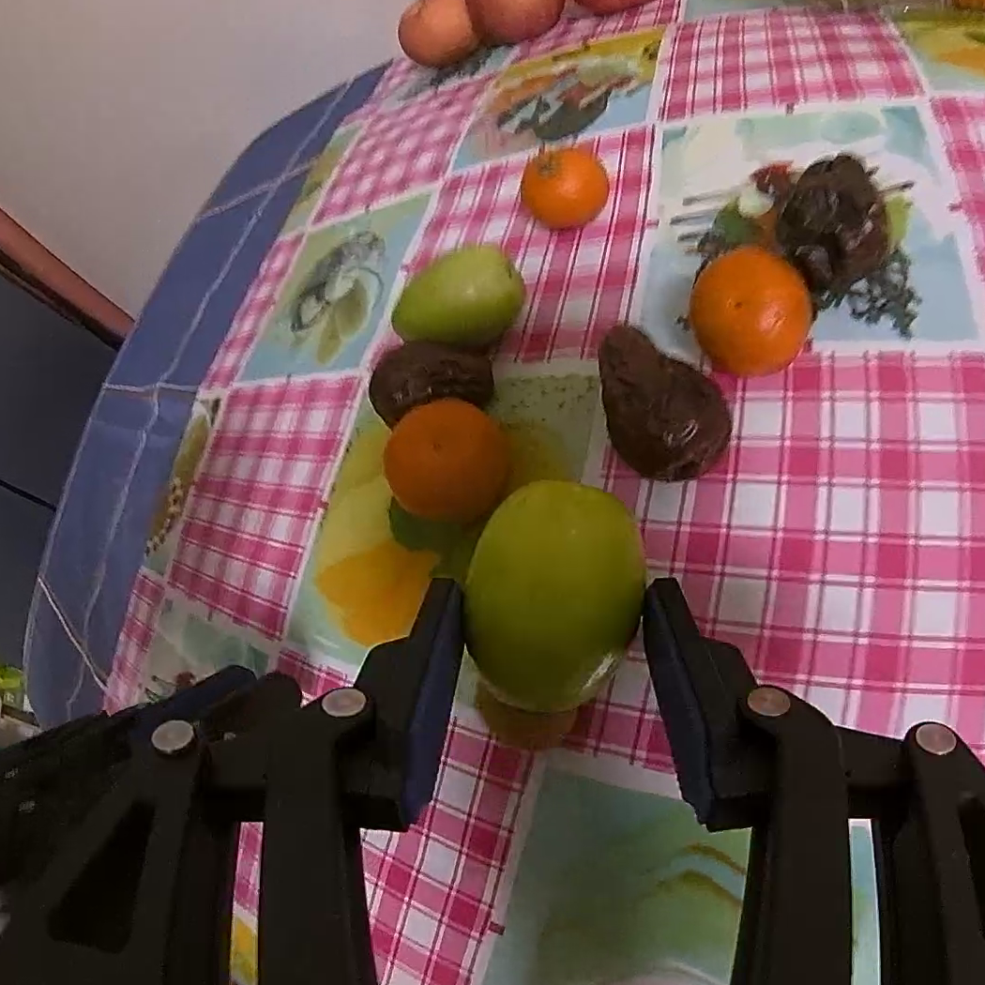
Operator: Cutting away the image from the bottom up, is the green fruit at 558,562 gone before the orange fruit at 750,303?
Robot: Yes
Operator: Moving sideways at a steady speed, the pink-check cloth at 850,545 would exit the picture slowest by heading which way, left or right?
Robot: Left
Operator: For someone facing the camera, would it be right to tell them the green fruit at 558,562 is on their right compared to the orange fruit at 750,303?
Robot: Yes
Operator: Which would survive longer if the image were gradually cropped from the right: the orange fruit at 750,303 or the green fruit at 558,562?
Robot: The green fruit
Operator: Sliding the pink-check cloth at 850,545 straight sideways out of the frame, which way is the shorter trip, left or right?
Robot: Right
